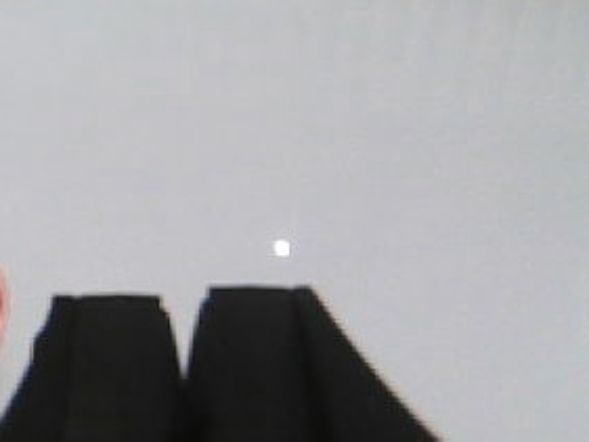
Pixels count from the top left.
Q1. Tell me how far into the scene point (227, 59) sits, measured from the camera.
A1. 726 mm

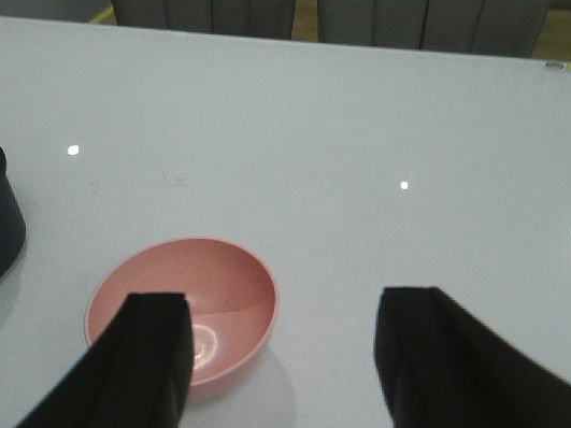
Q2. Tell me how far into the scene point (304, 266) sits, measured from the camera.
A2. 491 mm

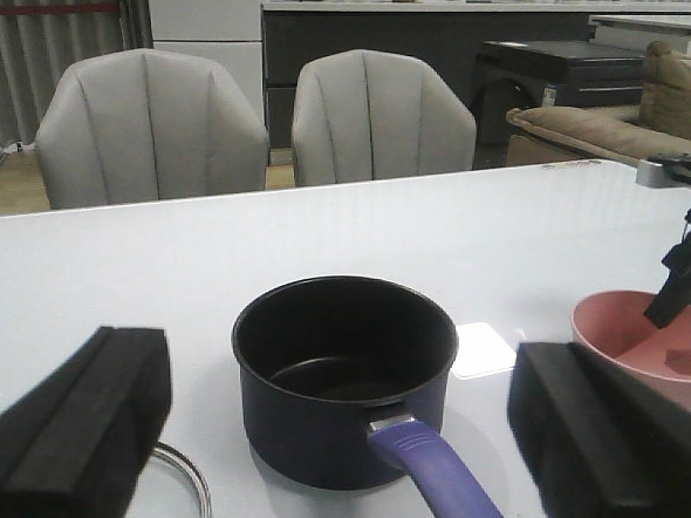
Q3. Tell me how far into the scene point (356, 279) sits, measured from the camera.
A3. 503 mm

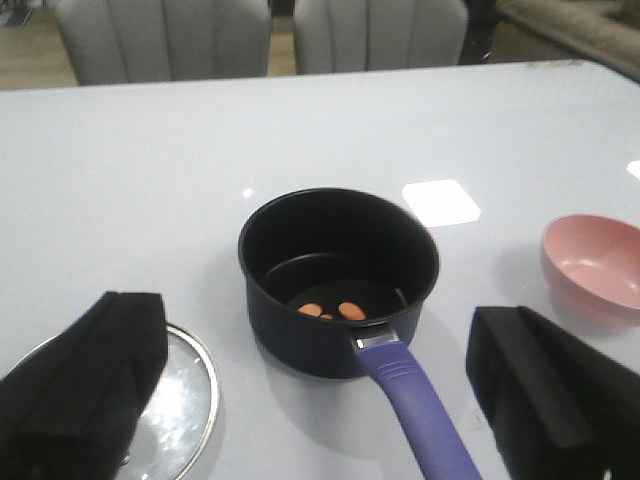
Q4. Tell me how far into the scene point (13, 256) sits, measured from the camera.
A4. 500 mm

